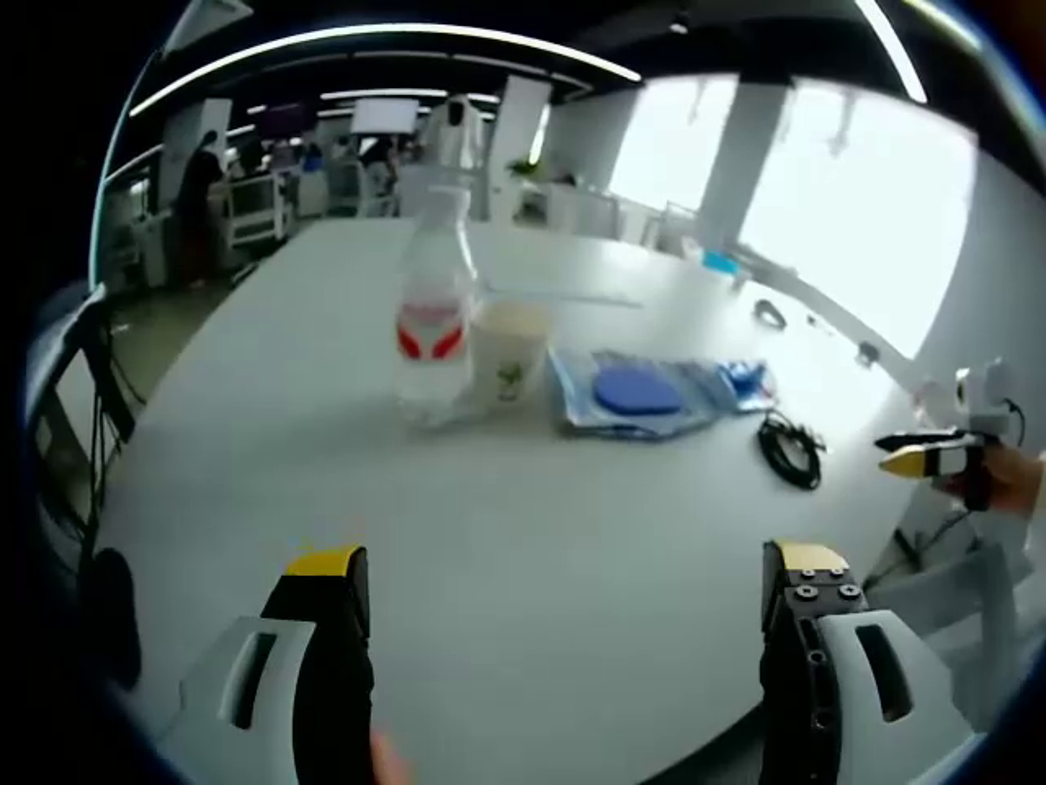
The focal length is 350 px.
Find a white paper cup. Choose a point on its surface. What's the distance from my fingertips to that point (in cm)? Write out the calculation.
Where the fingertips would meet: pixel (546, 534), depth ≈ 12.4 cm
White paper cup: pixel (502, 358), depth ≈ 25.8 cm
Forward = object depth - fingertip depth = 25.8 - 12.4 = 13.4 cm
Right of the fingertips ≈ -3.6 cm
Down from the fingertips ≈ -8.2 cm
Distance = √(forward² + right² + down²) = √(13.4² + (-3.6)² + (-8.2)²) = 16.1 cm
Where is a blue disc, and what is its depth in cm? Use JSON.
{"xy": [626, 391], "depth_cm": 35.0}
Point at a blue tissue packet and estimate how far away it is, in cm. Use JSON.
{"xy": [713, 391], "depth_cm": 38.9}
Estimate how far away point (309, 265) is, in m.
0.48
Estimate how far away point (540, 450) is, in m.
0.28
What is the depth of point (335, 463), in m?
0.21
